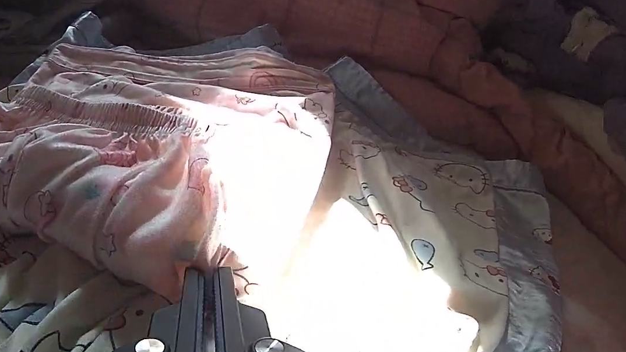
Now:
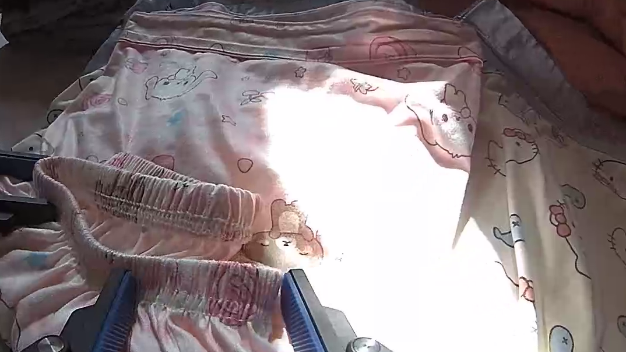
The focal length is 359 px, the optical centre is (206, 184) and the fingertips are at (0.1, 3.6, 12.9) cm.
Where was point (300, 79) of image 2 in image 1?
[195, 97]
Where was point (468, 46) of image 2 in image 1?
[325, 85]
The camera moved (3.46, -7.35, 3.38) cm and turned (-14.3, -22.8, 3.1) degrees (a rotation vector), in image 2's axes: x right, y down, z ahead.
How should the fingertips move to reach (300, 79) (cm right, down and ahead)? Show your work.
Same point in image 1: (195, 97)
Lens distortion: small
Corrected for the turn = (195, 97) rotated by (14.3, 22.8, -3.1) degrees = (343, -22)
Disparity in y = -22 - 79 = -101 px
Pixels from centre = -22 - 184 = -206 px
Depth = (focal length * move down - pixels from centre * move ahead) / disparity = (359 * (-7.35) - (-206) * 3.38) / (-101) = (-2638.65 - (-696.28)) / (-101) = -1942.37 / (-101) = 19.2 cm
Right of the camera ≈ 5.3 cm
Down from the camera ≈ -5.9 cm
From the fingertips = (right, down, depth) - fingertips = (5.3, -5.9, 19.2) - (0.1, 3.6, 12.9) = (5.2, -9.5, 6.3) cm
Between the fingers? no
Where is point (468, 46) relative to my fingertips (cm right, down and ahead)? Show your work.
Same point in image 1: (325, 85)
Lens distortion: too large to triangulate
Depth by eye ≈ 16.5 cm
Right of the camera ≈ 16.2 cm
Down from the camera ≈ -8.5 cm
From the fingertips = (right, down, depth) - fingertips = (16.2, -8.5, 16.5) - (0.1, 3.6, 12.9) = (16.1, -12.1, 3.6) cm
Between the fingers? no
